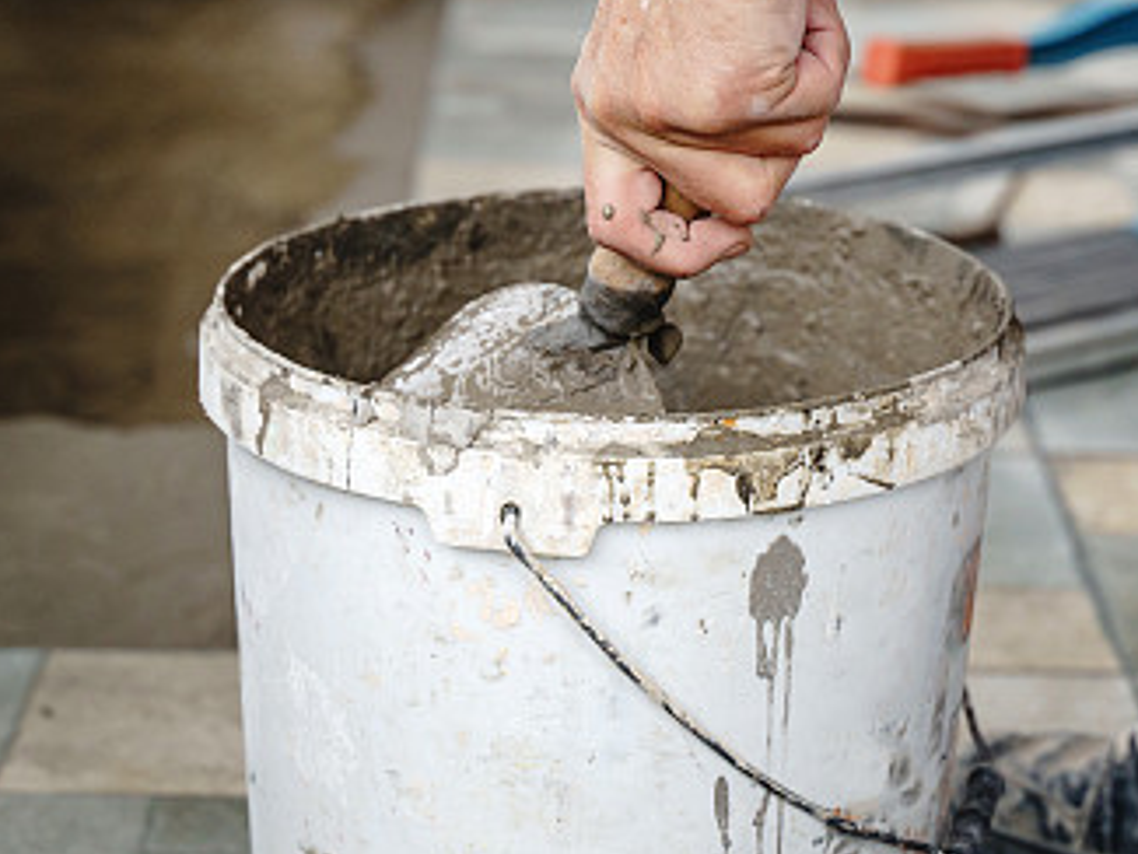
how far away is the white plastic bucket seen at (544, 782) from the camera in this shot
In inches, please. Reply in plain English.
From where the picture was taken, the white plastic bucket seen at (544, 782) is about 49.8 inches away.
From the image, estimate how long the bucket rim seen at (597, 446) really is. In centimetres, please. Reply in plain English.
In the real world, the longest dimension of the bucket rim seen at (597, 446) is about 26.9 centimetres.
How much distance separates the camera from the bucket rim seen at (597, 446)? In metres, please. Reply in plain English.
The bucket rim seen at (597, 446) is at a depth of 1.209 metres.
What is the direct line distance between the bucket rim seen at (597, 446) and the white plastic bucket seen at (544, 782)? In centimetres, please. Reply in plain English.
In the real scene, the bucket rim seen at (597, 446) and the white plastic bucket seen at (544, 782) are separated by 13.4 centimetres, point to point.
